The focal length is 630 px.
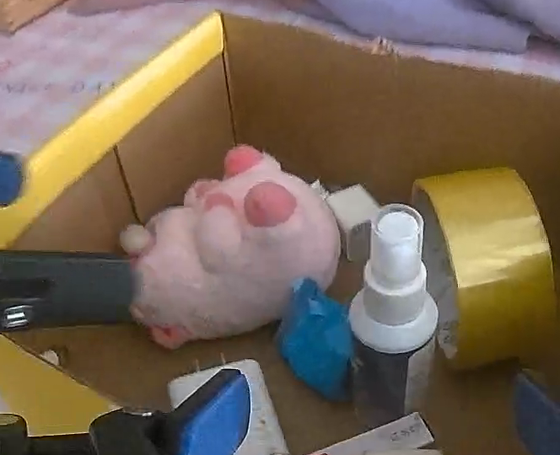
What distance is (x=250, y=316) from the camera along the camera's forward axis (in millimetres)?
294

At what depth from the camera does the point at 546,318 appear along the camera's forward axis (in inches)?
9.85

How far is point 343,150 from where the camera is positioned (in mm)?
352

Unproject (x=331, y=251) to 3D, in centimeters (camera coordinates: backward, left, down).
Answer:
(-29.4, -2.4, 1.1)

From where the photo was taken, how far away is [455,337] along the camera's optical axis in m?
0.257

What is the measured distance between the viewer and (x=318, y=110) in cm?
34.1

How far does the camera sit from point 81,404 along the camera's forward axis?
16.7 cm

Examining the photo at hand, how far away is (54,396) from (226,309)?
0.127m

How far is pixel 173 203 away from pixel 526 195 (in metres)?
0.192

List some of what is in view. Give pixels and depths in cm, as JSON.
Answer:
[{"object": "small staple box", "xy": [363, 449], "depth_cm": 23.9}, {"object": "pink plush toy", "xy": [233, 250], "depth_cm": 27.6}, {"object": "crumpled blue wad", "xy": [317, 342], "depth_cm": 27.6}, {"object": "spray bottle", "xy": [390, 312], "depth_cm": 21.5}, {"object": "yellow tape roll", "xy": [489, 262], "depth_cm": 24.5}]

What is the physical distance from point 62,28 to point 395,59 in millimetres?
470

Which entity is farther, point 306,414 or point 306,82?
point 306,82

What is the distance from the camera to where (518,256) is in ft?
0.801

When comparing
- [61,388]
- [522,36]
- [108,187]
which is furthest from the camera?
[522,36]

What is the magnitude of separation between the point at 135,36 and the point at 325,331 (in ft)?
1.401

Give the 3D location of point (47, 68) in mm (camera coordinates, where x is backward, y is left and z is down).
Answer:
(-569, 228, -151)

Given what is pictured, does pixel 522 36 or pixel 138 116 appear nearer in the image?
pixel 138 116

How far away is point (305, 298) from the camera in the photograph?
28.2 cm
